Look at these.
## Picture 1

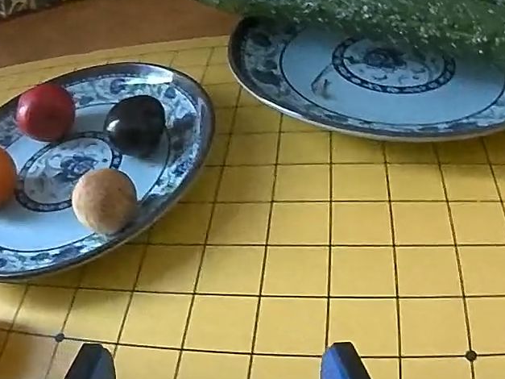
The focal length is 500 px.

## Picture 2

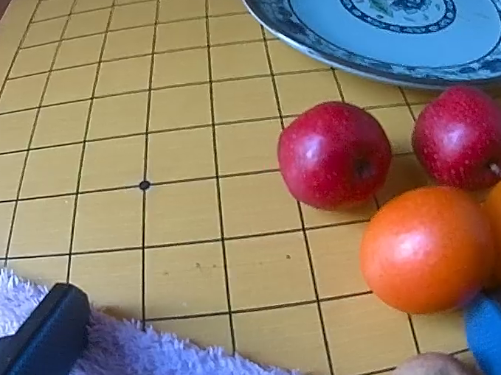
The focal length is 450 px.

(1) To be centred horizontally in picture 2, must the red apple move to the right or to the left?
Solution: left
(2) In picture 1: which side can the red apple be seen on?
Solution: left
